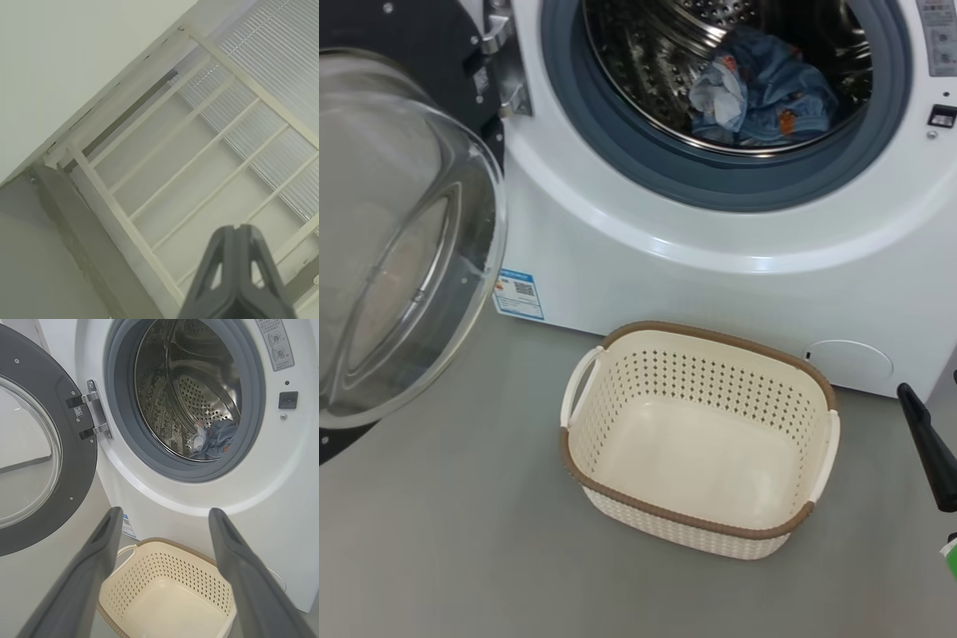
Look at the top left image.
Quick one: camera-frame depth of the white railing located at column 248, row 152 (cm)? 156.3 cm
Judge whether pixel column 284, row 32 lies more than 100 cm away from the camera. yes
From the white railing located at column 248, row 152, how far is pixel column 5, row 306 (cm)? 98.6 cm
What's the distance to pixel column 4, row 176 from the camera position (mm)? 1507 mm
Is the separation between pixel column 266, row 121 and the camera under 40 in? no
